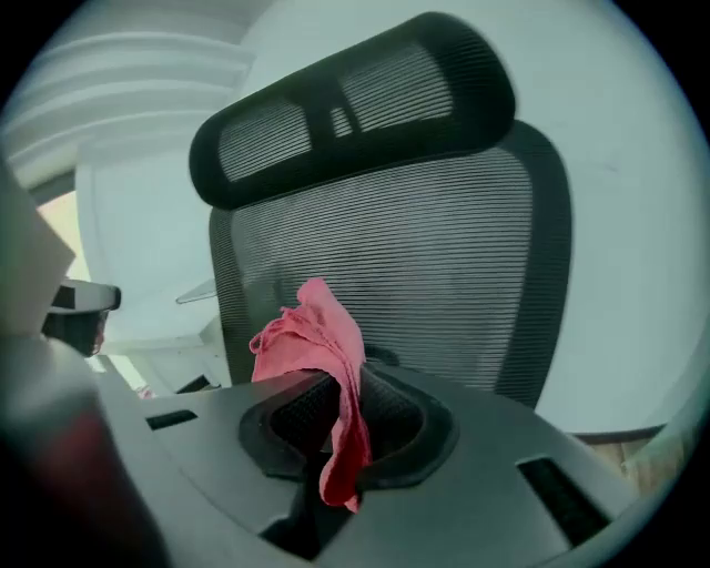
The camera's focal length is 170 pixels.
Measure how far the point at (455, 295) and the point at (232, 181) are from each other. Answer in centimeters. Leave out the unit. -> 29.2
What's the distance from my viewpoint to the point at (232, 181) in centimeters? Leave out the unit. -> 17.0
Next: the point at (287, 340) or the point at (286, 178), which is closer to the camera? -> point at (287, 340)
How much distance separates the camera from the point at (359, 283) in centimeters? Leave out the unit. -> 17.2
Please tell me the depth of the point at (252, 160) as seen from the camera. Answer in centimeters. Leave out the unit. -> 15.8
